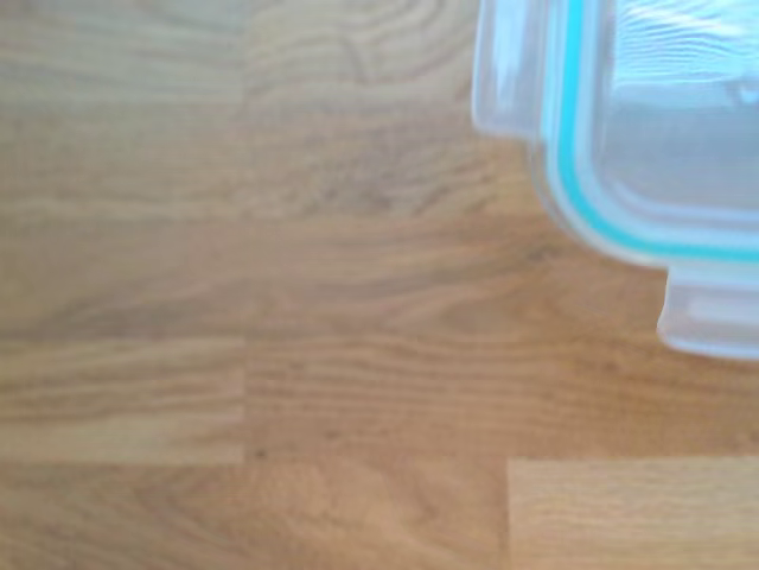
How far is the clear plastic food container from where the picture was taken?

I'd say 29.1 cm.

